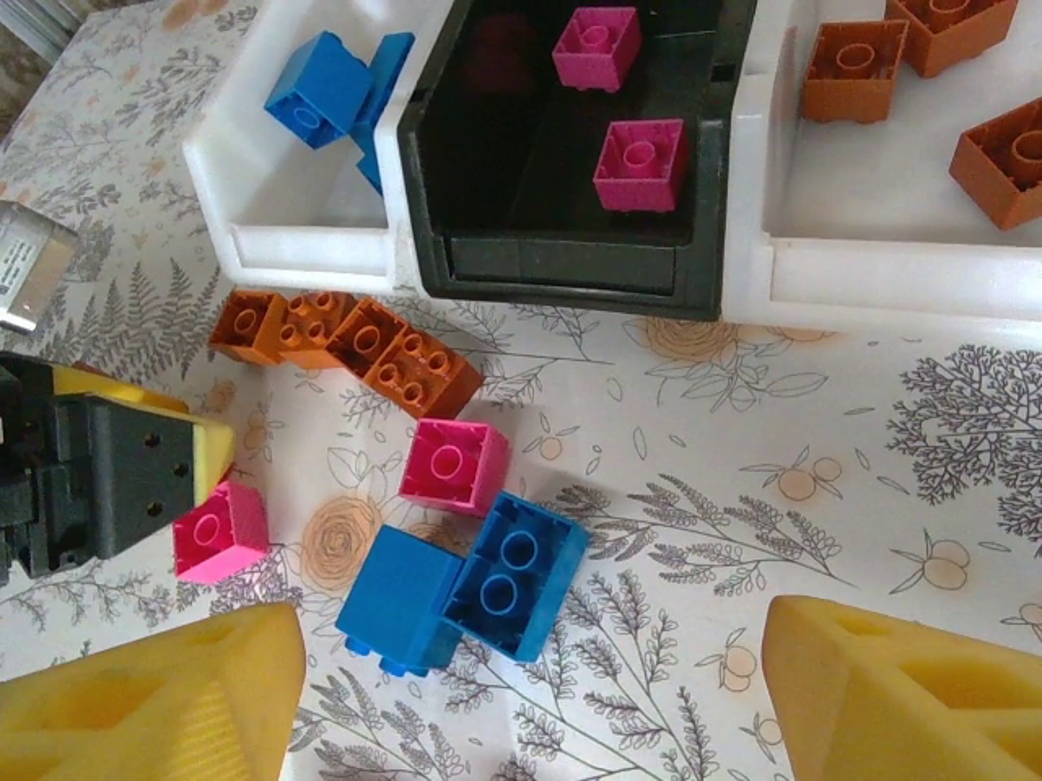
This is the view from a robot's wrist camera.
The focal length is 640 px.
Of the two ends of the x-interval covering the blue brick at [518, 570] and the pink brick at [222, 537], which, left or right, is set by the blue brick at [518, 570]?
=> right
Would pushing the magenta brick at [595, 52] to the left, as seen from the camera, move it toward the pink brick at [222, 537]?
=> yes
